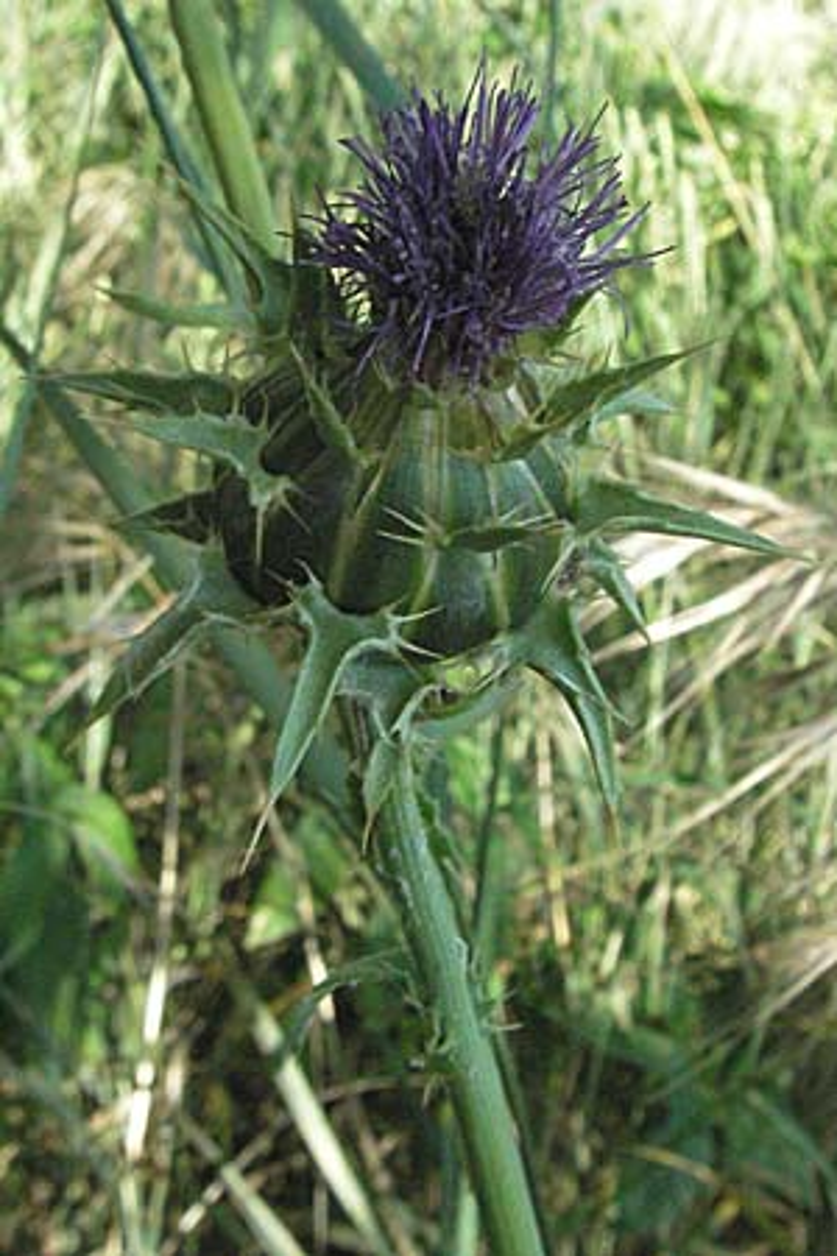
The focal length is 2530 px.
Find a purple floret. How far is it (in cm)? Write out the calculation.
Location: (472, 230)
Endpoints: (347, 297), (598, 146)
Apparent size = √((598 − 347)² + (297 − 146)²) = 293 px
Physical size ≈ 3.4 cm
Depth = focal length × physical size / apparent size = 2530 × 3.4 / 293 = 29.4 cm
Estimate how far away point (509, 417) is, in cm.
29.5
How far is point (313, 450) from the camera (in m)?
0.296
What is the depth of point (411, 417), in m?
0.293
